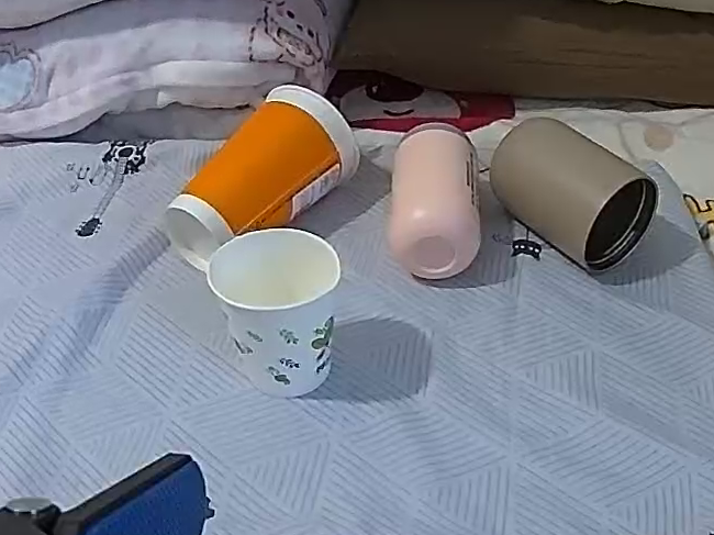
Asked to hand over the right-hand one of the two as seen in the picture, which would you give, the tall orange cup located at (x=291, y=149) or the taupe cup located at (x=578, y=193)?
the taupe cup
If the taupe cup located at (x=578, y=193) and the tall orange cup located at (x=291, y=149) traded places in a tray, with the taupe cup located at (x=578, y=193) moving to where the tall orange cup located at (x=291, y=149) is, which way in the image would the taupe cup located at (x=578, y=193) move, left or right?
left
Explaining to a person looking back at the camera: is the pink cup located at (x=431, y=229) on their right or left relative to the paper cup located at (x=272, y=282)?
left
Suppose a haze effect is added that grows stronger toward the bottom of the picture; which of the tall orange cup located at (x=291, y=149) or the paper cup located at (x=272, y=282) looks hazier?
the paper cup
If a bug swapped left and right in a detector, which object would it wrongly call the left one, the pink cup located at (x=431, y=229) or the paper cup located at (x=272, y=282)?
the pink cup
